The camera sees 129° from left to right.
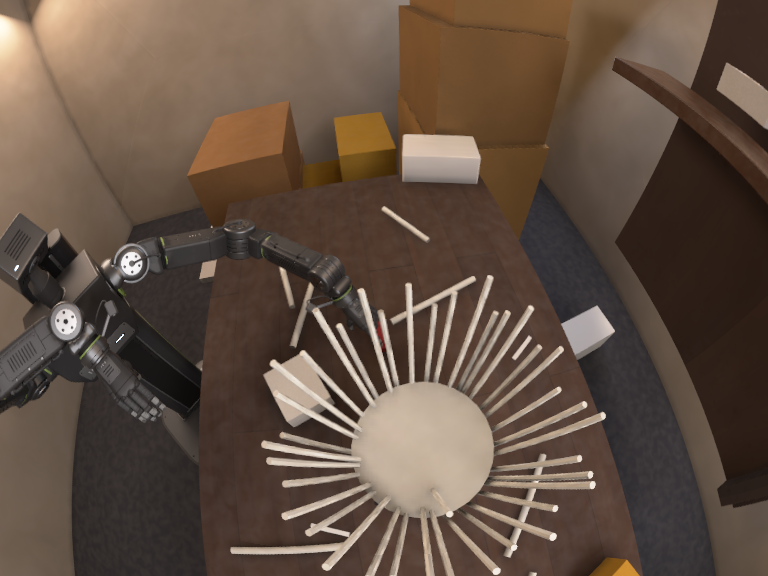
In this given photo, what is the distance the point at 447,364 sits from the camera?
0.853 m

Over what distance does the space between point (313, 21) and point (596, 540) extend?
2608 mm

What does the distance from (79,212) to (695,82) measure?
343.1 centimetres

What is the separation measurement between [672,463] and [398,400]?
1.802 m

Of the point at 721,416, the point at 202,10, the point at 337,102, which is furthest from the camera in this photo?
the point at 337,102

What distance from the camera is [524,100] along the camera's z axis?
1.242 m

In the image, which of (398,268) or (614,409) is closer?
(398,268)

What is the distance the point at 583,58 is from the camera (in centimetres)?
159.8

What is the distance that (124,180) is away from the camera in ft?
6.850

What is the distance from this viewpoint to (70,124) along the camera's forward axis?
1.521 meters

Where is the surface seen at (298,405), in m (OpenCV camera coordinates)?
(-0.125, 0.171, 0.465)

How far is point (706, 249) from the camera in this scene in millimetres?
802

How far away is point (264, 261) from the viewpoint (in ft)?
3.555

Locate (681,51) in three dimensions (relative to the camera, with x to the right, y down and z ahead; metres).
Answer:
(1.418, -1.127, 0.882)

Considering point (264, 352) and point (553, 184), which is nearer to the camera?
point (264, 352)

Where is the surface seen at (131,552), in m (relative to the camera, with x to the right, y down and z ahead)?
(-1.310, 1.372, 1.025)

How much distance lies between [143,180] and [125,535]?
8.131 ft

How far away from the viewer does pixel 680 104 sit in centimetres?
54.6

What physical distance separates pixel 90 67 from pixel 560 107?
333.6cm

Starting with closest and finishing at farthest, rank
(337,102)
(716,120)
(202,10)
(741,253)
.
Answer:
(716,120)
(741,253)
(202,10)
(337,102)

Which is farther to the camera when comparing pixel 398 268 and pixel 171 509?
pixel 171 509

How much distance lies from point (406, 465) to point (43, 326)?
2.231ft

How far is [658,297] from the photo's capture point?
1.084 metres
